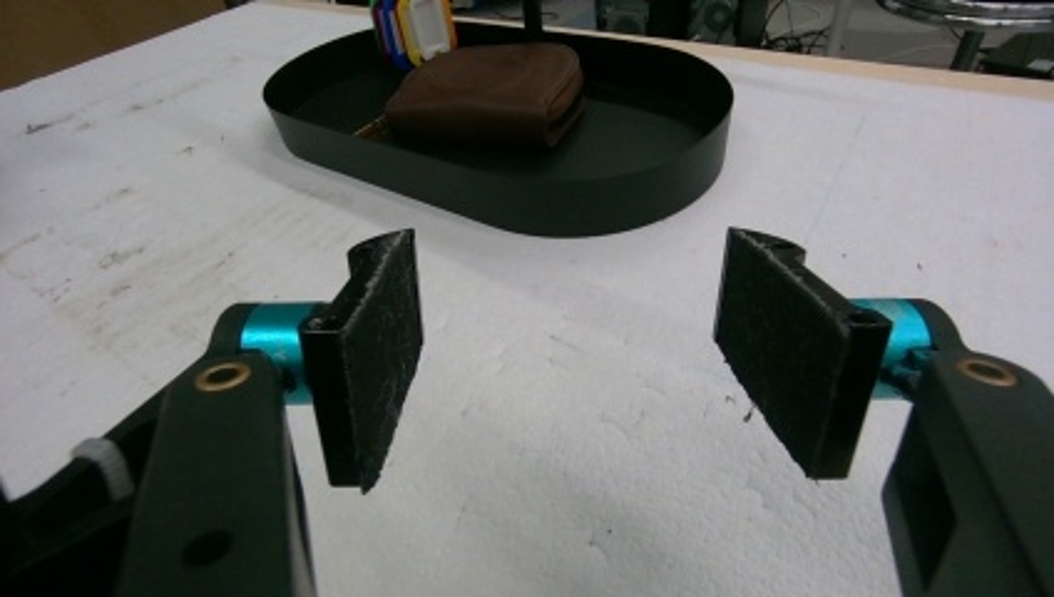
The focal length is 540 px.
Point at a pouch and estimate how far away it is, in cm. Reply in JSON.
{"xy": [493, 95], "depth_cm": 28.8}
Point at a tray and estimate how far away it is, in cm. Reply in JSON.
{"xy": [627, 192], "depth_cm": 22.5}
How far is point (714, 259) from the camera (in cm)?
21.8
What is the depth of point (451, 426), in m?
0.176
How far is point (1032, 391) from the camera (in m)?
0.069
